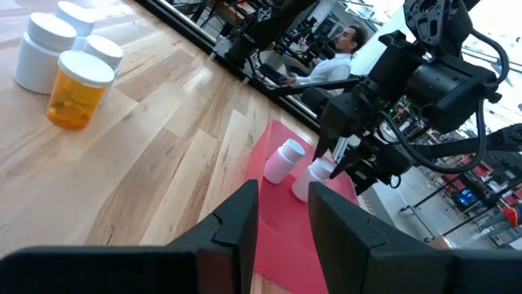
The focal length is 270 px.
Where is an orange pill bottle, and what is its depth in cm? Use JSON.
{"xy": [86, 74], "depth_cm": 24.0}
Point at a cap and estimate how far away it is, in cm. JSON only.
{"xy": [100, 47], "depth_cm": 27.9}
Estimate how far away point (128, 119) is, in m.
0.336
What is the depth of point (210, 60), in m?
0.688
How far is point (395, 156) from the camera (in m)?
0.355
